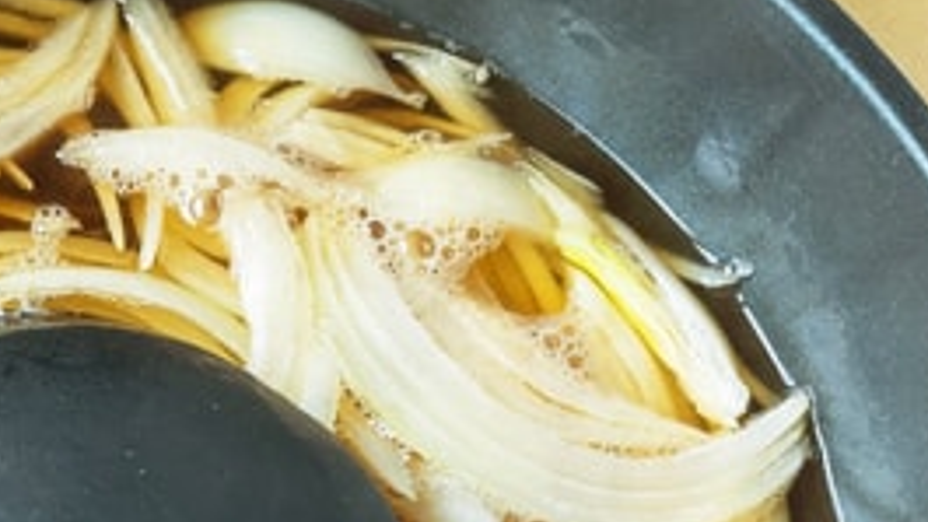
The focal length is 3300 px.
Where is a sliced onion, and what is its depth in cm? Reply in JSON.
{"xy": [285, 47], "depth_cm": 46.7}
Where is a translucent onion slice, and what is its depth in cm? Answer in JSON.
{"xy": [534, 432], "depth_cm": 45.1}
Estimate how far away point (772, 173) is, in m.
0.447
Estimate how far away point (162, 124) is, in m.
0.463
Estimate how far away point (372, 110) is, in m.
0.469
